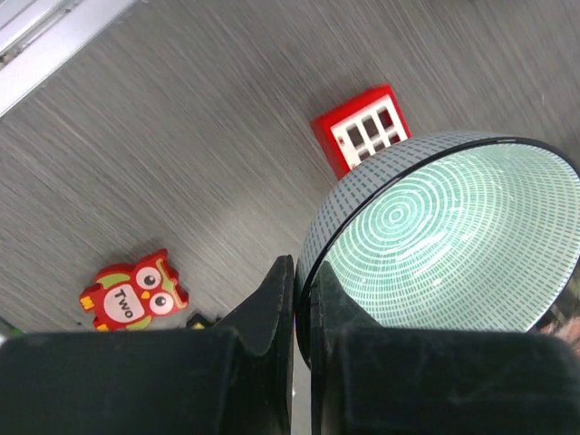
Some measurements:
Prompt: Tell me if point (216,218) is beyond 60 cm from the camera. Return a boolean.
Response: false

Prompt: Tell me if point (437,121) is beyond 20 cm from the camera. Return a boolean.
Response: true

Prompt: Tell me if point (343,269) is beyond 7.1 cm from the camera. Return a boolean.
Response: true

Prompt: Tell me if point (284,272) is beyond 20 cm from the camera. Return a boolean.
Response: false

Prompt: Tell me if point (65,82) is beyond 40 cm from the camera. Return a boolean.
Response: false

